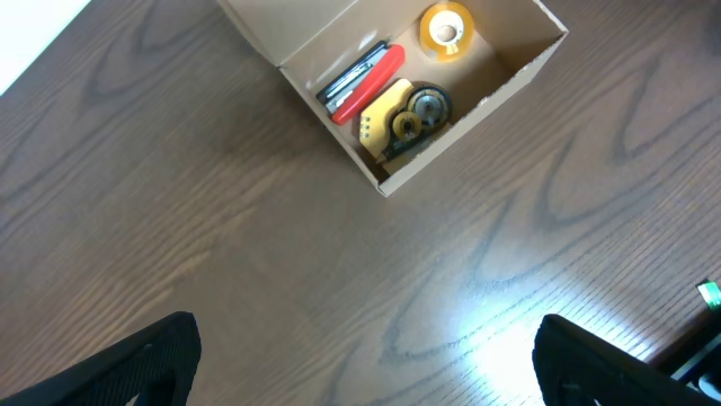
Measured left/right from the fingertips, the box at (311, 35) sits 0.04 metres left.
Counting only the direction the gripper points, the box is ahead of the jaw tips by 0.27 metres.
